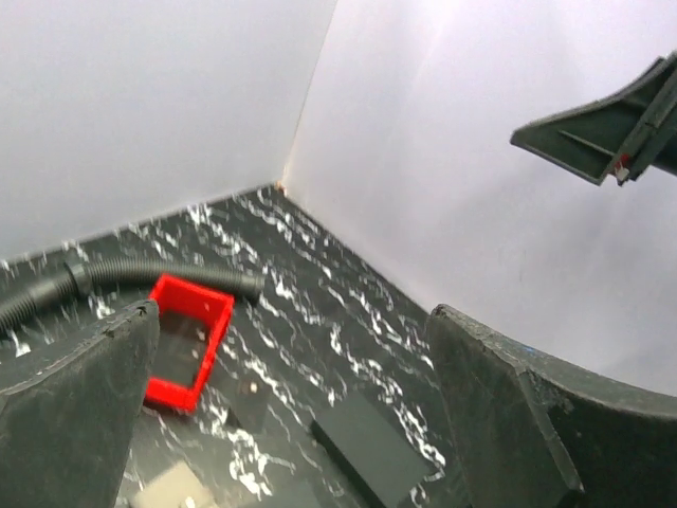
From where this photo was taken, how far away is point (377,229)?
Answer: 103.1 centimeters
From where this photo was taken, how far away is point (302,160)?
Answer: 110.9 centimeters
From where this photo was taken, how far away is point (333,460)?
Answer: 65.5 centimeters
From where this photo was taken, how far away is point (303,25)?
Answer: 90.0 centimeters
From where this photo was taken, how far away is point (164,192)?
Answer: 88.5 centimeters
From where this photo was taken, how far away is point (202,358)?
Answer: 69.5 centimeters
